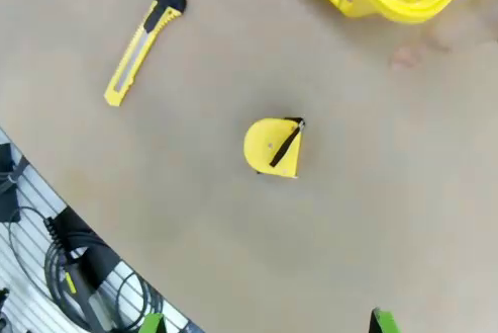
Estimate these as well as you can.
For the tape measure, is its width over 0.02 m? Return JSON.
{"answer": true}
